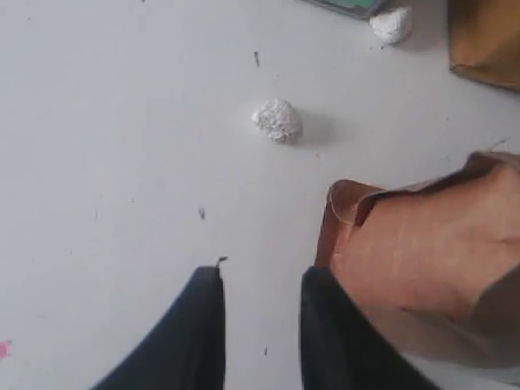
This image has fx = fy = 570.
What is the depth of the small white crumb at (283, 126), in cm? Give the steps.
Actual size ≈ 2.1 cm
Opposite edges: (262, 105), (296, 138)
Apparent size = √((296 − 262)² + (138 − 105)²) = 47 px
Distance = focal length × actual size ÷ apparent size = 570 × 2.1 ÷ 47 = 25.5 cm
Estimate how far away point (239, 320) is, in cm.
22.2
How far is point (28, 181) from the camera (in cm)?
21.9
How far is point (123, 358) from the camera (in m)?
0.082
